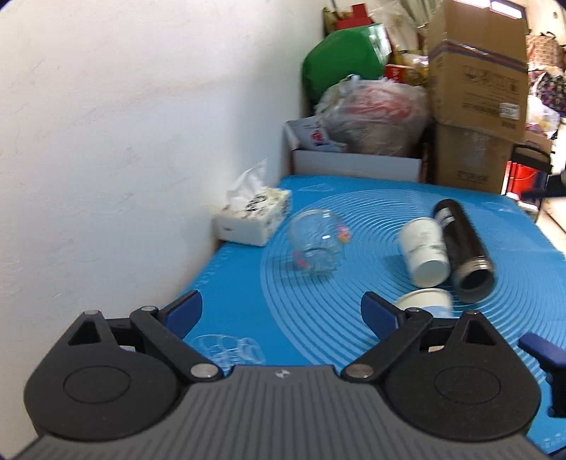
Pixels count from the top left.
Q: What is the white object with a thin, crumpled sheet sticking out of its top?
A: A tissue box
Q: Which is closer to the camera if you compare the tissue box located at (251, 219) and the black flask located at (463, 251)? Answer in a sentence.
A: I'd say the black flask.
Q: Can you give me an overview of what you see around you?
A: I see a blue tabletop beside a plain white wall, with a few containers and a box of tissues on it. Behind them are stacked cardboard boxes, a bulging plastic bag and other clutter. My dark gripper fingers are at the bottom of the view.
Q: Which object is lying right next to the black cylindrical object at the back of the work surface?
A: A white cylindrical object that looks like a cup is lying next to it.
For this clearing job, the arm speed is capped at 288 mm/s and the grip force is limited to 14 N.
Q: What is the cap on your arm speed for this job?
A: My arm speed is capped at 288 mm/s.
